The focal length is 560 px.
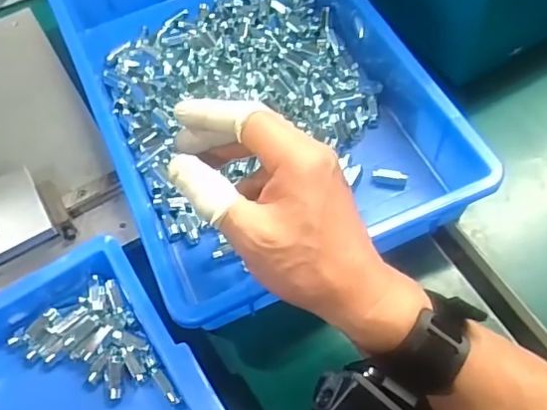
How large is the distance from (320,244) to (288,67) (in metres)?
0.231

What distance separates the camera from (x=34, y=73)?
0.502 m

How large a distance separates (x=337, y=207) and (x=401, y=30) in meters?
0.277

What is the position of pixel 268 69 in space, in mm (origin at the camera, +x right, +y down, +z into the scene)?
(-4, -114, 475)

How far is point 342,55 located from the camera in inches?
20.13

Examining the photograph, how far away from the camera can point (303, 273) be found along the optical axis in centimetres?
29.2

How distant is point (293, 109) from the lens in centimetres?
46.2

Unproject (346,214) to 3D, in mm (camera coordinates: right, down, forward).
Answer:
(40, 5, 308)

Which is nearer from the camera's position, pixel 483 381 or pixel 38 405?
pixel 483 381

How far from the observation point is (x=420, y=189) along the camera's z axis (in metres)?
0.442

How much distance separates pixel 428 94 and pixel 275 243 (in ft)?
0.685

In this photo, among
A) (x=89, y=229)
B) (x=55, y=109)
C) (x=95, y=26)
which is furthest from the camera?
(x=95, y=26)

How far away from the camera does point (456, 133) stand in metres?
0.405

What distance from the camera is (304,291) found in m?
0.296

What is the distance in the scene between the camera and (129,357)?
38.4 cm

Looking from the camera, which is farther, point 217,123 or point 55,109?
point 55,109

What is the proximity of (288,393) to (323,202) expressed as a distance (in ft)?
0.500

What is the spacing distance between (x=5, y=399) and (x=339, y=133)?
0.313 metres

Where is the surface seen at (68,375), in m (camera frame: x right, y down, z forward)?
(-0.142, 0.118, 0.390)

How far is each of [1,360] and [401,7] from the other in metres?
0.431

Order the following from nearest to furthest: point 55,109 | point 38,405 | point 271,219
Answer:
point 271,219
point 38,405
point 55,109

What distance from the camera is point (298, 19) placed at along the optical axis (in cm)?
53.3
